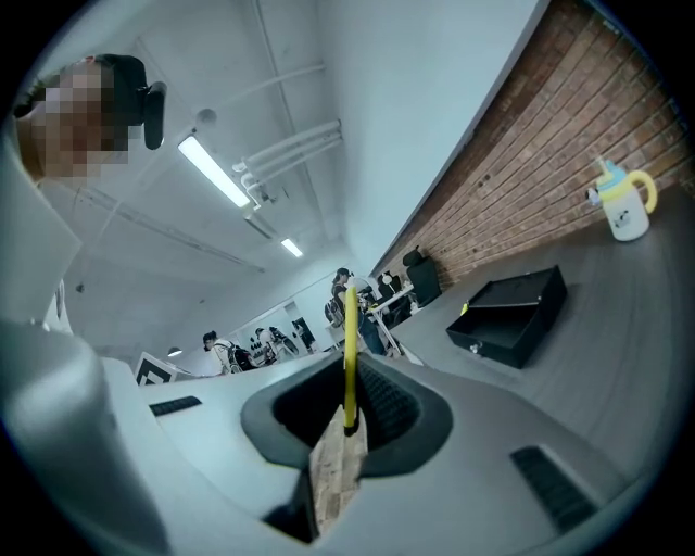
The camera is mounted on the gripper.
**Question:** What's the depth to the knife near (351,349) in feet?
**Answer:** approximately 0.3 feet

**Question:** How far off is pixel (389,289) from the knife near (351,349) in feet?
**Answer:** approximately 8.0 feet

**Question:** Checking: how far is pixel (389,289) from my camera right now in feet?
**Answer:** approximately 8.0 feet

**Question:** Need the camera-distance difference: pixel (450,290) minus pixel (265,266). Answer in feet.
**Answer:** approximately -13.0 feet

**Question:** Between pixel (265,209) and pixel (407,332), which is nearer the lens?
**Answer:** pixel (407,332)

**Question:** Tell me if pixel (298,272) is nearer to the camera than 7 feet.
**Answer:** nope

